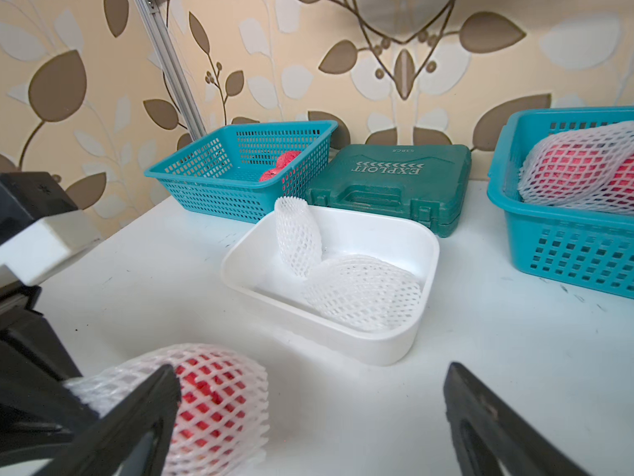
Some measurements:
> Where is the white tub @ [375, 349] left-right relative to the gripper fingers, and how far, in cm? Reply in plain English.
To line the gripper up with the white tub @ [375, 349], it needs to move 6.3 cm to the right.
